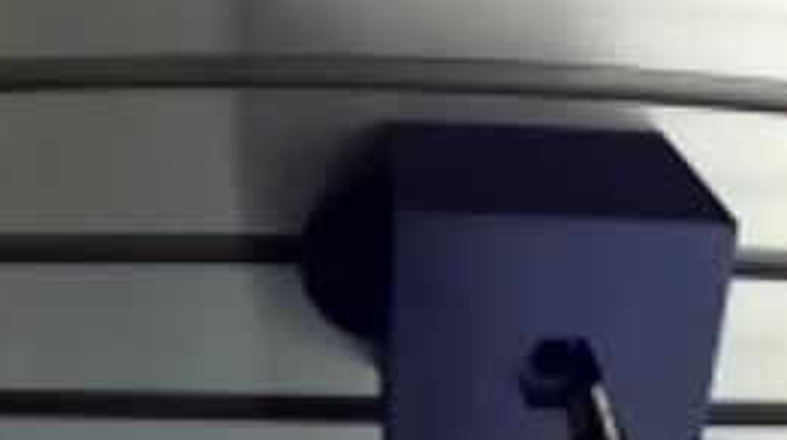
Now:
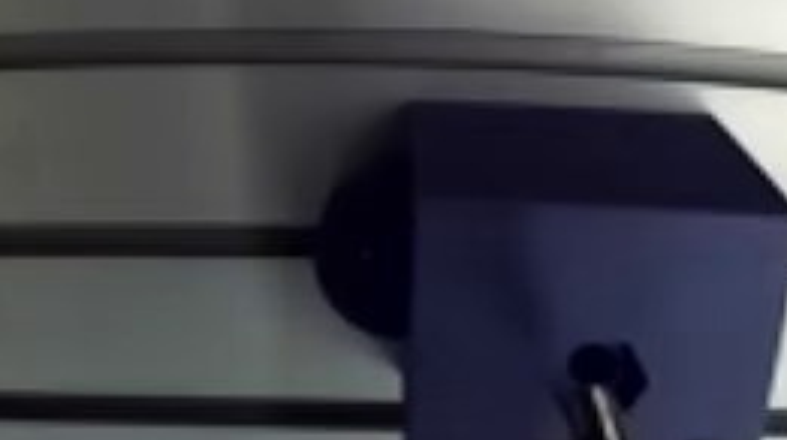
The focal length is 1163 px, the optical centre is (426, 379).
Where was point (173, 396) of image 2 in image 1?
[168, 392]
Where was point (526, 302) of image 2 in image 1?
[495, 303]
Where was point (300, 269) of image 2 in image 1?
[287, 275]
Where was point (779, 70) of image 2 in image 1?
[725, 91]
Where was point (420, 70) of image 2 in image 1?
[397, 94]
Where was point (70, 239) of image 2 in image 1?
[75, 248]
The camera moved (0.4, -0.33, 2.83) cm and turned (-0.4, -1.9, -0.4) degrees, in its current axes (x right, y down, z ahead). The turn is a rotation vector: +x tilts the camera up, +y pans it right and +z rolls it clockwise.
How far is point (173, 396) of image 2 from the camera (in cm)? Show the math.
Same point in image 1: (168, 392)
Lens distortion: small
With the camera's turn undone = (168, 392) rotated by (0.4, 1.9, 0.4) degrees = (208, 382)
Shift in x = 208 - 173 = 35 px
Pixels from centre = 208 - 426 = -218 px
Depth = (focal length · move right - pixels from centre · move ahead) / shift = (1163 · 0.4 - (-218) · 2.83) / 35 = (465.2 - (-616.94)) / 35 = 1082.14 / 35 = 30.9 cm
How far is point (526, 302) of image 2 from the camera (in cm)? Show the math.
Same point in image 1: (495, 303)
Lens distortion: small
With the camera's turn undone = (495, 303) rotated by (0.4, 1.9, 0.4) degrees = (534, 295)
Shift in x = 534 - 526 = 8 px, too small to triangulate
Estimated depth ≈ 22.0 cm
